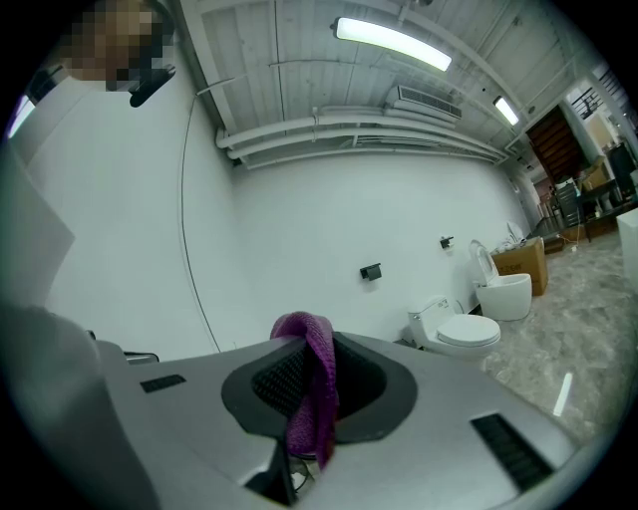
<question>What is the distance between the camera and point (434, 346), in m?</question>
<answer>0.916 m or so.</answer>
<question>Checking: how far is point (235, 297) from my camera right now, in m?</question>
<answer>1.031 m from the camera.</answer>
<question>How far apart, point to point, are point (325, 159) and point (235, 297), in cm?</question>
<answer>Somewhere around 180.2 cm.</answer>
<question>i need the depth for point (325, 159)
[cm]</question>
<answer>Estimated at 170.2 cm.</answer>
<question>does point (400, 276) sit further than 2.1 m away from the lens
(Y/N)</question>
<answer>N.</answer>
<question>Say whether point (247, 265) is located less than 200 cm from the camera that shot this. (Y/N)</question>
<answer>Y.</answer>
